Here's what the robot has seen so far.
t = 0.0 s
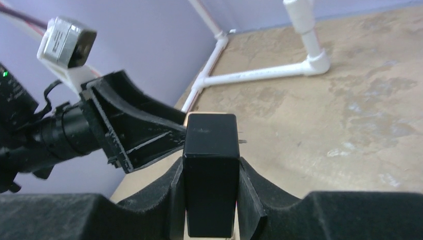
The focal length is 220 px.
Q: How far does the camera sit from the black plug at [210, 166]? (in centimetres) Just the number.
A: 11.4
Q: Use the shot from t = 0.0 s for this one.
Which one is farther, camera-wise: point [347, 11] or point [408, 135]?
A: point [347, 11]
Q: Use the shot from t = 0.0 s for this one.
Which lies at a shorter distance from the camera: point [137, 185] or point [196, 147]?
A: point [196, 147]
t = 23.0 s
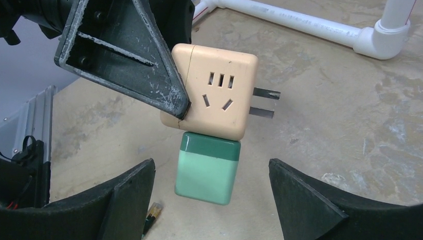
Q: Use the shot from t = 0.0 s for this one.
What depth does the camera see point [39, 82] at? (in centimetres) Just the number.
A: 54.8
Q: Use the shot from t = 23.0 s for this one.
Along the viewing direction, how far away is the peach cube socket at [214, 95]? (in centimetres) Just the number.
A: 13.9
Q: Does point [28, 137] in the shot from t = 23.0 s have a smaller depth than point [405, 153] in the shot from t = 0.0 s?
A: No
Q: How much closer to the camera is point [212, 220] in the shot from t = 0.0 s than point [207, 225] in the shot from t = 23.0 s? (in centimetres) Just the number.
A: 12.2
